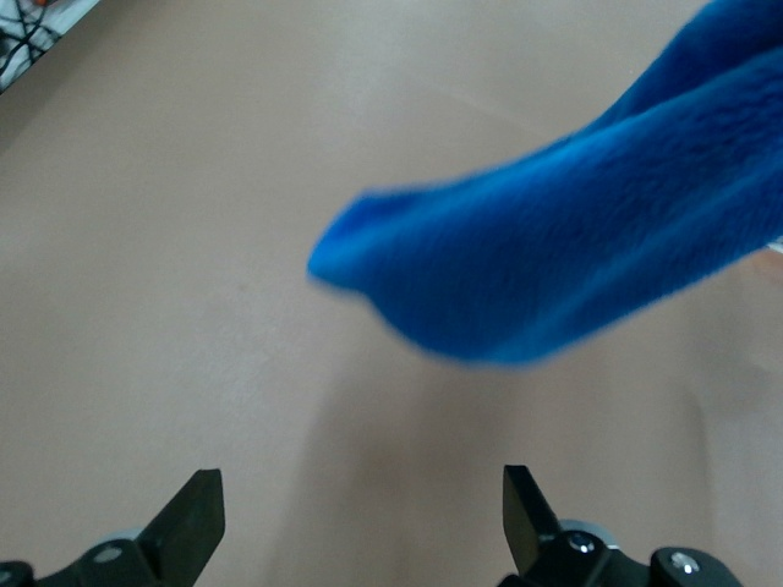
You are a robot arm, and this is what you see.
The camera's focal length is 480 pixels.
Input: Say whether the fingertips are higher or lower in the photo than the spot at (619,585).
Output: higher
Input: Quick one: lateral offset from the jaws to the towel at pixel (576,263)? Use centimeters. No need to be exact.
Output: right by 8 centimeters
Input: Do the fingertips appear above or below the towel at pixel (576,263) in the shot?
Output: below
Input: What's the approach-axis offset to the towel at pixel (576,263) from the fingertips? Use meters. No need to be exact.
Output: about 0.03 meters
